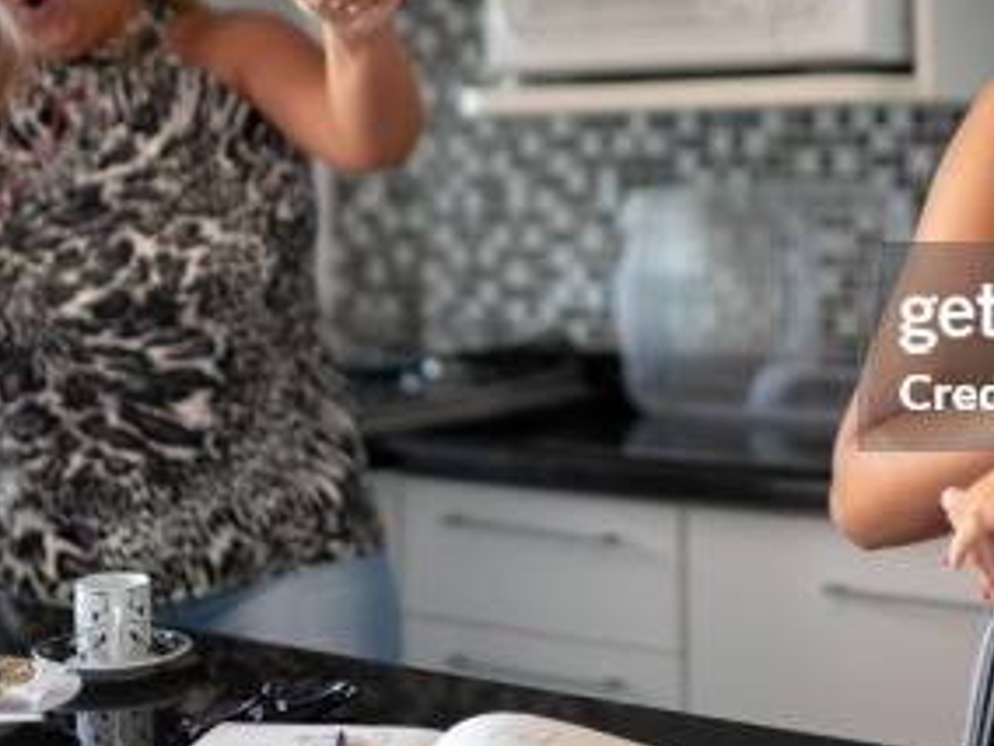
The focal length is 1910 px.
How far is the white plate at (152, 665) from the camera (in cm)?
143.5
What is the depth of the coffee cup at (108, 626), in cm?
141.1
